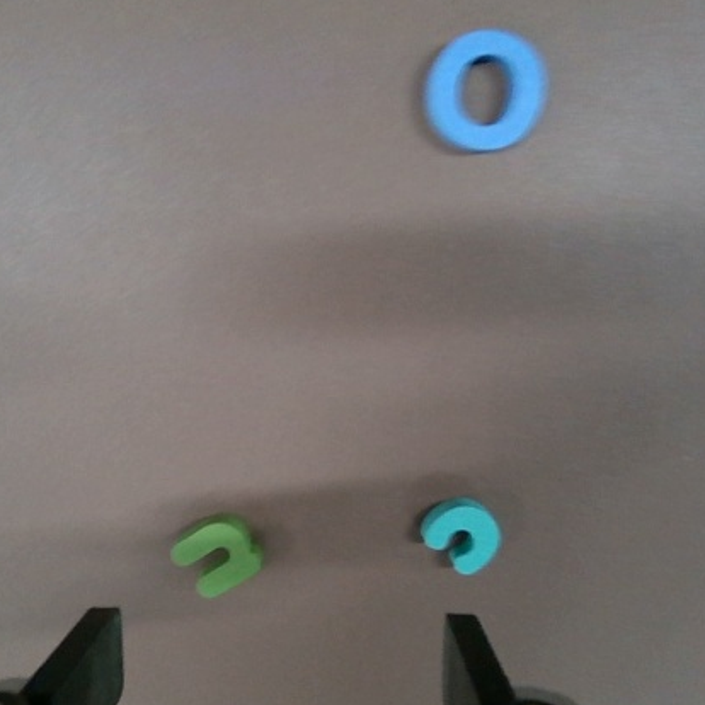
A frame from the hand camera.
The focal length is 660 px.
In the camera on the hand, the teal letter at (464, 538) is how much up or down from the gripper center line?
up: 0.3 inches
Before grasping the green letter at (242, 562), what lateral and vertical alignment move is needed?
left: 0.7 inches and up: 0.2 inches
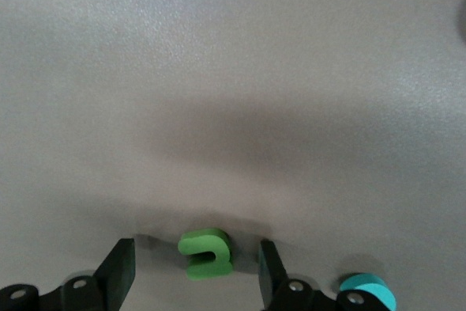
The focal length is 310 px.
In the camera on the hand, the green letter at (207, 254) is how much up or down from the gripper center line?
up: 0.3 inches
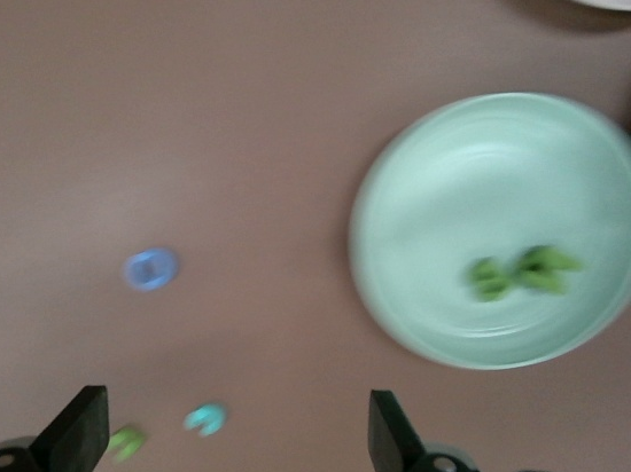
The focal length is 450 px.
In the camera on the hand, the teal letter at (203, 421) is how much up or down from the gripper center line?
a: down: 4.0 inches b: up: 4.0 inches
a: down: 4.0 inches
